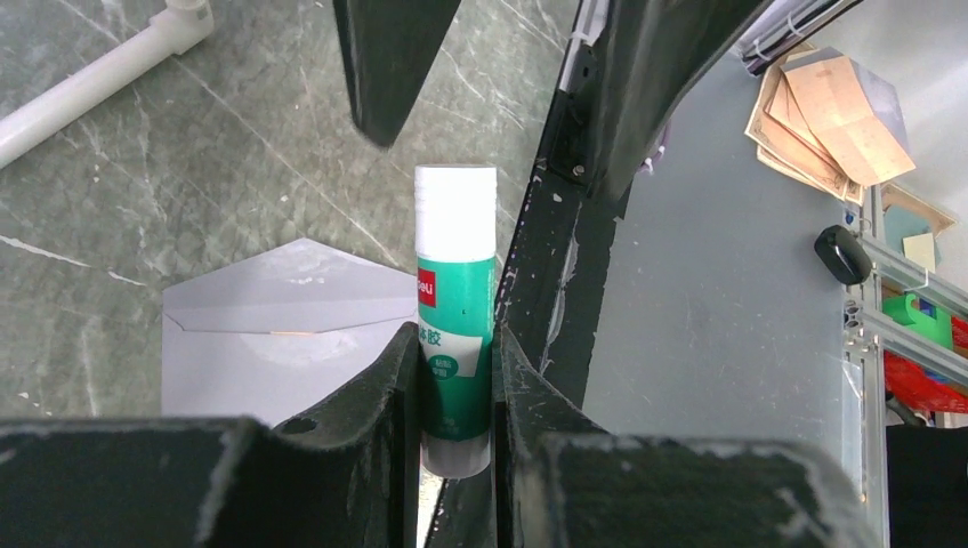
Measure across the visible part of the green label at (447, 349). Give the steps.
Real size ≈ 1.7 cm
Edges: (422, 349), (490, 349)
Size in the image = 490 − 422 = 68 px
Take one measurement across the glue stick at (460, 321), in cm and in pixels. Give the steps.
Real size ≈ 1.8 cm
Edges: (419, 321), (492, 321)
Size in the image = 492 − 419 = 73 px
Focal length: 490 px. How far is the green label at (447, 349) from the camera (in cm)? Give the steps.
Distance = focal length × real size ÷ size in the image = 490 × 1.7 ÷ 68 = 12.2 cm
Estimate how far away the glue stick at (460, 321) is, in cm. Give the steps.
Distance = focal length × real size ÷ size in the image = 490 × 1.8 ÷ 73 = 12.1 cm
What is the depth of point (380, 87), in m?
0.132
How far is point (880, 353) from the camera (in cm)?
69.4
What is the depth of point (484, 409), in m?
0.084
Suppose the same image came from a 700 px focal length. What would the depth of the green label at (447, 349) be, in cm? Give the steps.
Distance = focal length × real size ÷ size in the image = 700 × 1.7 ÷ 68 = 17.5 cm
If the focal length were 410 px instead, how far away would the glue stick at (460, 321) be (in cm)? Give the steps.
Distance = focal length × real size ÷ size in the image = 410 × 1.8 ÷ 73 = 10.1 cm
